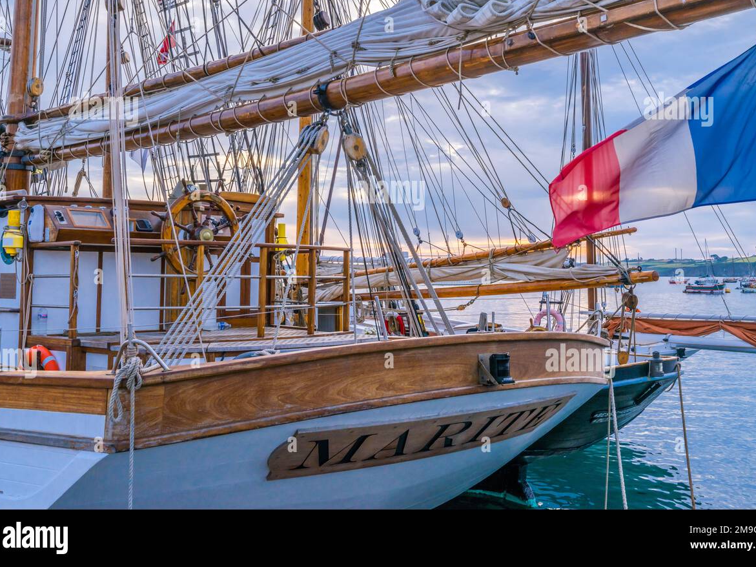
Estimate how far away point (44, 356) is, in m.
5.81
